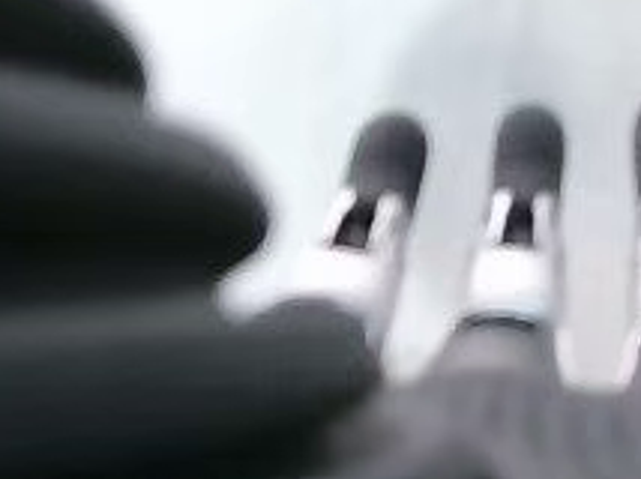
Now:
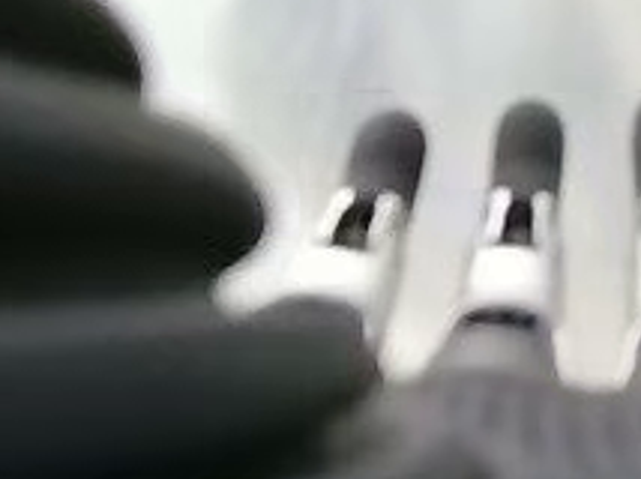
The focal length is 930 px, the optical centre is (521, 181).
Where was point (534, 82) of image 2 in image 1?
out of view
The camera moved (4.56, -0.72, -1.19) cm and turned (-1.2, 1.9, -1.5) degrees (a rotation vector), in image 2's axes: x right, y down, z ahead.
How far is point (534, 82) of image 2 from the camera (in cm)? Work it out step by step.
Same point in image 1: out of view, so can't triangulate
Estimated depth ≈ 38.5 cm
